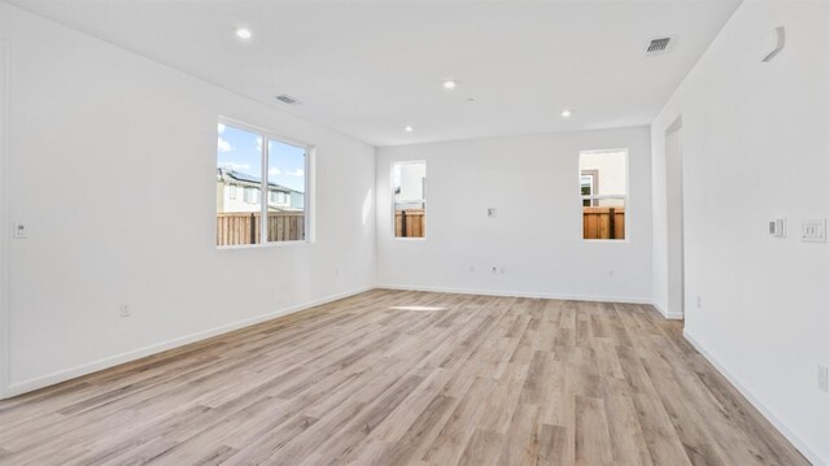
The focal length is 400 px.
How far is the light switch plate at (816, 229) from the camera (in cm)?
186.7
